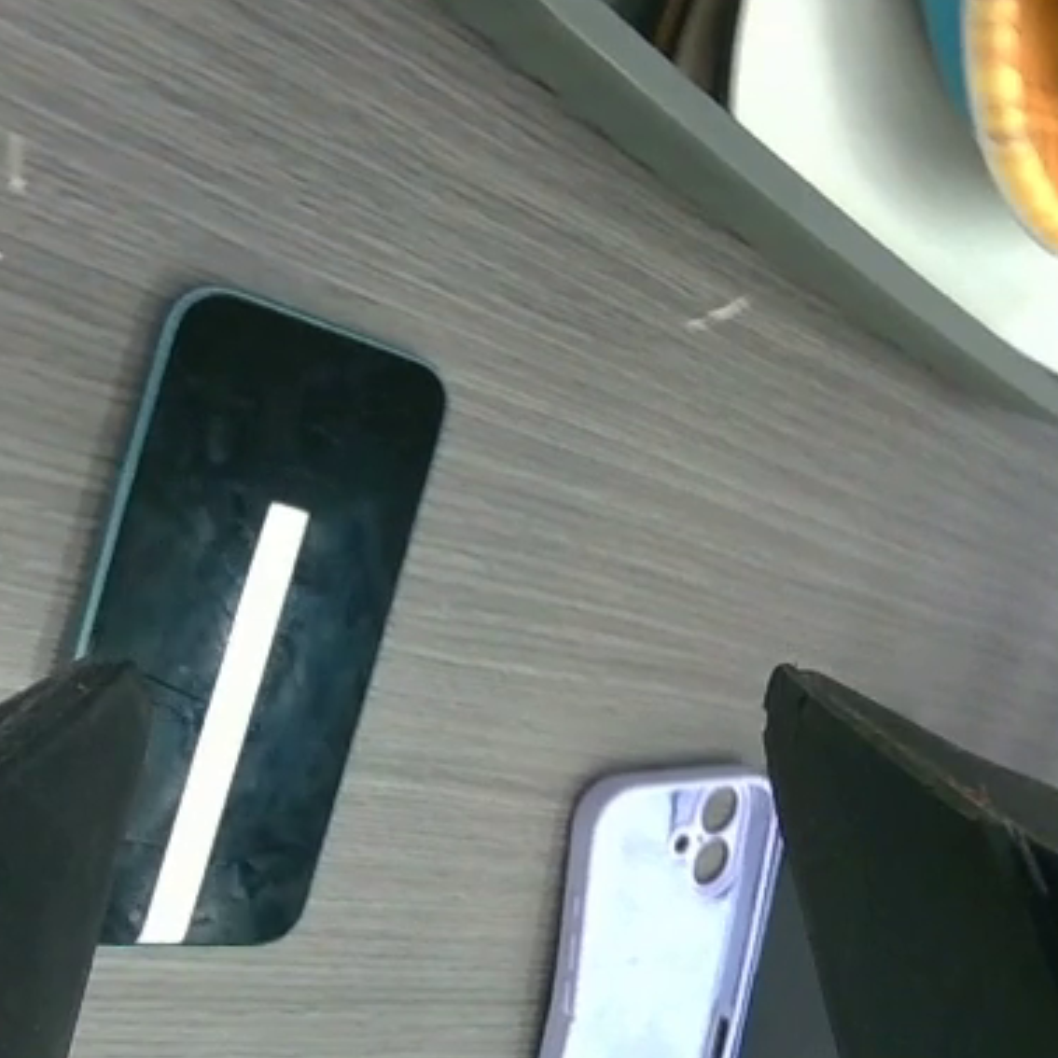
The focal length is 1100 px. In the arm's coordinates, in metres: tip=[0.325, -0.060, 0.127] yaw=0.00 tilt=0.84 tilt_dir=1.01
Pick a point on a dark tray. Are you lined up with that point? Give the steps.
Dark tray: at (558, 37)
Spot straight below the gripper: (203, 548)
Offset right in the image ≈ 0.058 m
Offset up in the image ≈ 0.101 m
Image right, in the arm's axes = (cos(yaw), sin(yaw)) = (cos(0.00), sin(0.00)) = (1.000, 0.000)
Image up, in the arm's axes = (-sin(yaw), cos(yaw)) = (0.000, 1.000)
Move = offset right × image right + offset up × image up = 0.058 × (1.000, 0.000) + 0.101 × (0.000, 1.000) = (0.058, 0.101) m
New position = tip + move = (0.325, -0.060) + (0.058, 0.101) = (0.383, 0.041) m
Distance to move = √(0.058² + 0.101²) = 0.116 m
Lined up (within 0.02 m)? 0.116 ≥ 0.02, so no
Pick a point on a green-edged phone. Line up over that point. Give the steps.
Green-edged phone: at (264, 653)
Spot straight below the gripper: (203, 548)
Offset right in the image ≈ 0.013 m
Offset up in the image ≈ -0.026 m
Image right, in the arm's axes = (cos(yaw), sin(yaw)) = (cos(0.00), sin(0.00)) = (1.000, 0.000)
Image up, in the arm's axes = (-sin(yaw), cos(yaw)) = (0.000, 1.000)
Move = offset right × image right + offset up × image up = 0.013 × (1.000, 0.000) + (-0.026) × (0.000, 1.000) = (0.013, -0.026) m
New position = tip + move = (0.325, -0.060) + (0.013, -0.026) = (0.338, -0.086) m
Distance to move = √(0.013² + (-0.026)²) = 0.029 m
Already lined up (within 0.02 m)? 0.029 ≥ 0.02, so no
